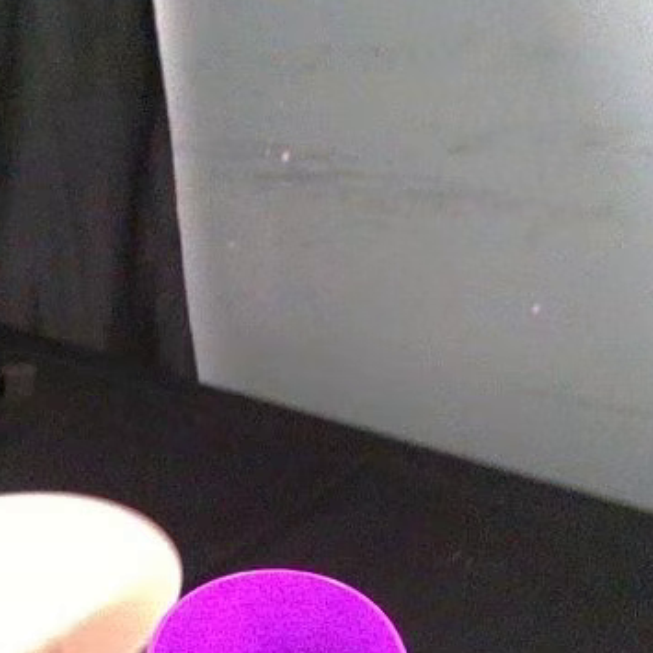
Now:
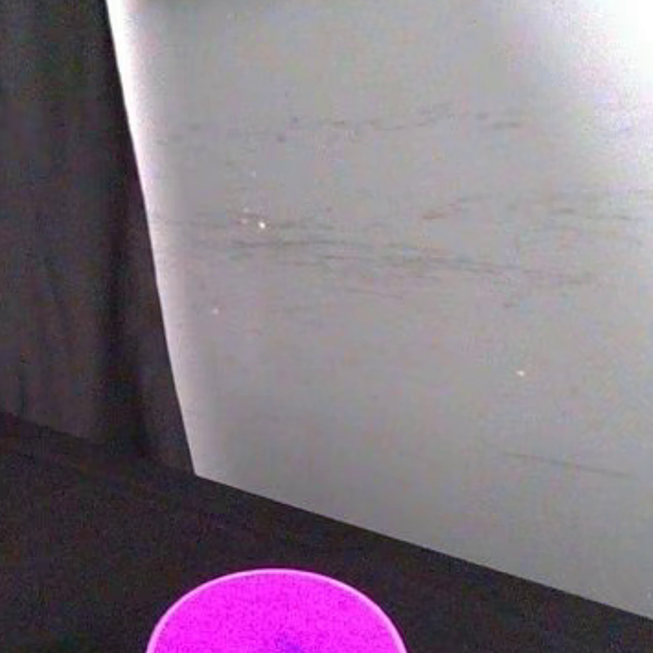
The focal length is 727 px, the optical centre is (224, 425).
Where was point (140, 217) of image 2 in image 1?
[164, 143]
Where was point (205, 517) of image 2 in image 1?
[222, 415]
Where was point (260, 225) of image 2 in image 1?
[283, 156]
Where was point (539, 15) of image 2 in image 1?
out of view
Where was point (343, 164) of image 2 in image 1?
[373, 93]
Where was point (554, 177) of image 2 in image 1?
[585, 109]
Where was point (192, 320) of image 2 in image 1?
[208, 253]
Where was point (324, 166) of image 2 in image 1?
[354, 95]
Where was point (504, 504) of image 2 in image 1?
[509, 442]
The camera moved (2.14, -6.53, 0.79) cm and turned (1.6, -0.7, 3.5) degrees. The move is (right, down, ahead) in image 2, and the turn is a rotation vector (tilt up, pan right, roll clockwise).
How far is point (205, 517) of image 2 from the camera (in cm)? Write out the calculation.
In image 1: (222, 415)
Lens distortion: small
With the camera's turn undone = (222, 415) rotated by (-1.6, 0.7, -3.5) degrees = (231, 435)
Disparity in y = 435 − 517 = -82 px
Pixels from centre = 435 − 425 = 10 px
Depth = (focal length × move down − pixels from centre × move ahead) / disparity = (727 × (-6.53) − 10 × 0.79) / (-82) = (-4747.31 − 7.9) / (-82) = -4755.21 / (-82) = 58.0 cm
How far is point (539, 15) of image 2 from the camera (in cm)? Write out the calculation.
In image 1: out of view, so can't triangulate
Depth by eye ≈ 61.5 cm
